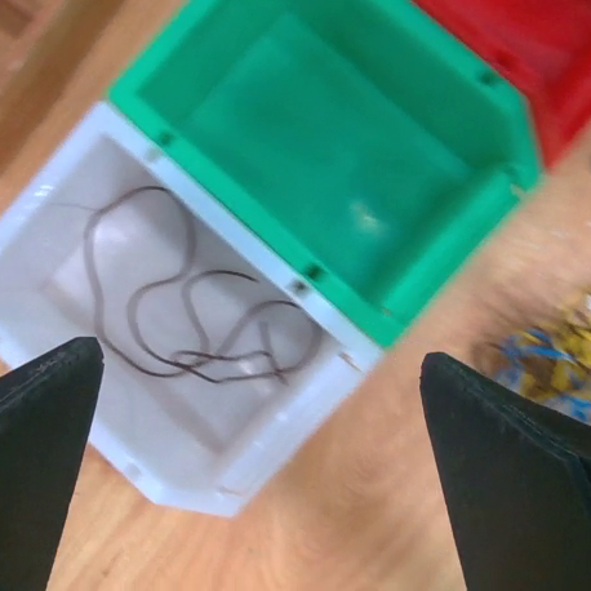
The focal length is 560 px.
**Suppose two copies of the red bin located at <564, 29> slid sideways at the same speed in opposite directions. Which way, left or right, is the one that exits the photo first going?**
Right

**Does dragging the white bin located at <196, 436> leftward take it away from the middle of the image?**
Yes

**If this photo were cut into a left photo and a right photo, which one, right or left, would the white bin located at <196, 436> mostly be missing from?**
Right

